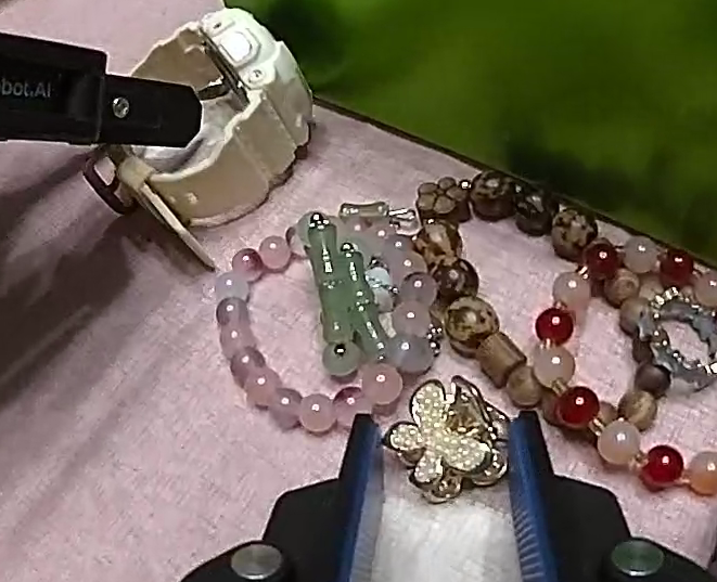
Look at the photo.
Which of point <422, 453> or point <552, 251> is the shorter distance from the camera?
point <422, 453>
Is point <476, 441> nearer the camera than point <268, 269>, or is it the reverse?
point <476, 441>
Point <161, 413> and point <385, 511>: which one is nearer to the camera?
point <385, 511>
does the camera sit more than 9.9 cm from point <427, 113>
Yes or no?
yes
